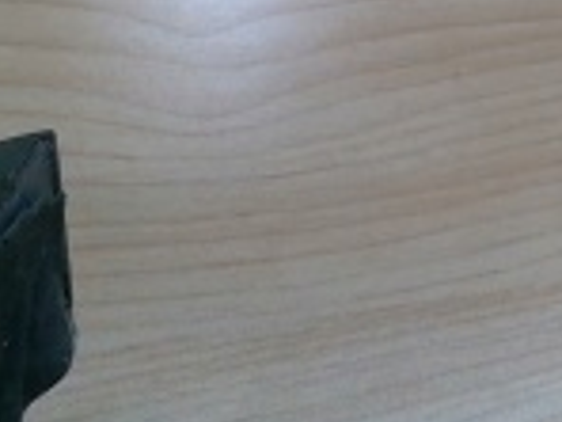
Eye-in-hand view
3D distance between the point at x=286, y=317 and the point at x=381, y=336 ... 0.016 m
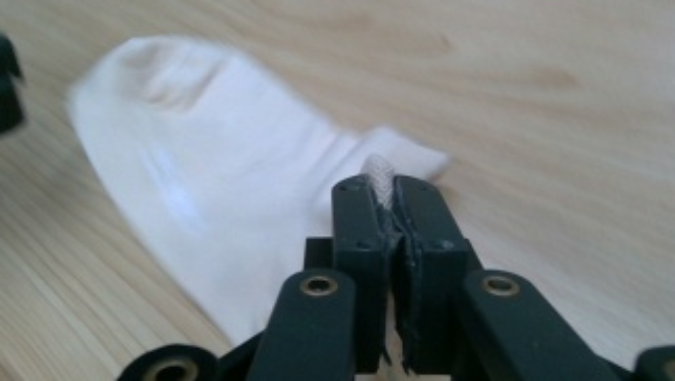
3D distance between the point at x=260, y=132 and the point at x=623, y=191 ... 0.129 m
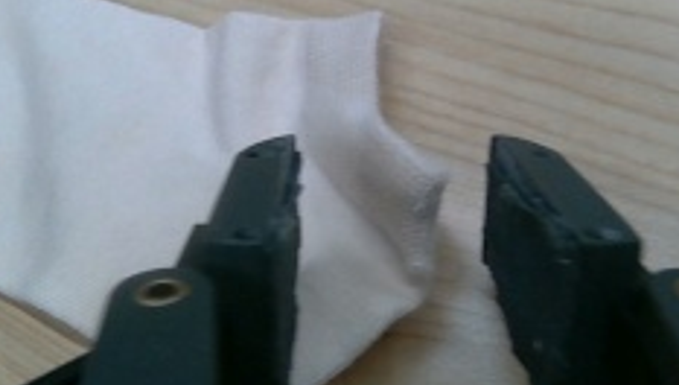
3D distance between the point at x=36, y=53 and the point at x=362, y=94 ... 0.098 m
